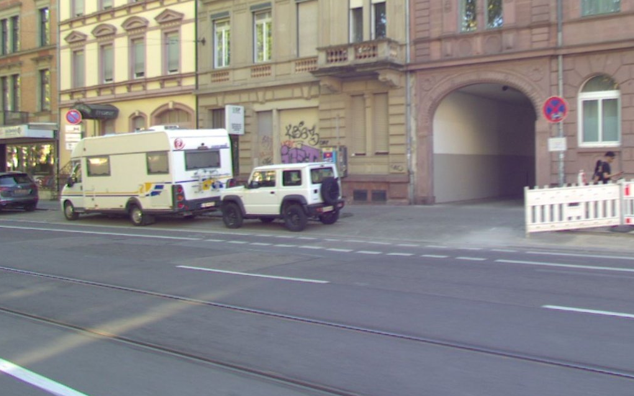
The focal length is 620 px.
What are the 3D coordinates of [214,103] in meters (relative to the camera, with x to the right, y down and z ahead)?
(-4.21, -3.81, 26.06)

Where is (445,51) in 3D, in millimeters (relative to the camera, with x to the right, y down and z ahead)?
(4094, -4519, 19192)

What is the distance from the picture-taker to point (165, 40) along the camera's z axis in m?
28.3

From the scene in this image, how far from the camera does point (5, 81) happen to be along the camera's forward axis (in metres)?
37.6

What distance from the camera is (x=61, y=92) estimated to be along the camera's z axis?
1327 inches

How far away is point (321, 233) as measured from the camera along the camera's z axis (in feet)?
52.5

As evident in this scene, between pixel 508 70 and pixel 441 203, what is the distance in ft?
16.7

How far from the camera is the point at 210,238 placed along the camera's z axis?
51.9ft

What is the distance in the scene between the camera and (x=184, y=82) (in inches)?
1081

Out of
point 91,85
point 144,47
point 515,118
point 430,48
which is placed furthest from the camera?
point 91,85

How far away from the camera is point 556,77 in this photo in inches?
675

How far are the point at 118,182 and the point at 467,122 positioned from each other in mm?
12136

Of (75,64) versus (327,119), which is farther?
(75,64)

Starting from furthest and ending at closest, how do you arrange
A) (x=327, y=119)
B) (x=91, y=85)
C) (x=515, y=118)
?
1. (x=91, y=85)
2. (x=515, y=118)
3. (x=327, y=119)

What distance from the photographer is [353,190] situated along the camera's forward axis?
21.8 metres

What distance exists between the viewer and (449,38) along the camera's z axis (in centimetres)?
1900

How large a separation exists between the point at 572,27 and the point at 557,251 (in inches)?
318

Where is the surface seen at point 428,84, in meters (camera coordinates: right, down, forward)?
(3.62, -3.59, 19.76)

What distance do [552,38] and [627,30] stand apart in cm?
204

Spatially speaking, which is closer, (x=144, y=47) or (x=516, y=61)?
(x=516, y=61)

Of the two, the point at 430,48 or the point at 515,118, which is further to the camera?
the point at 515,118

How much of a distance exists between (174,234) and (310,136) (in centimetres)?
782

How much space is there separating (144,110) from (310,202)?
16.1m
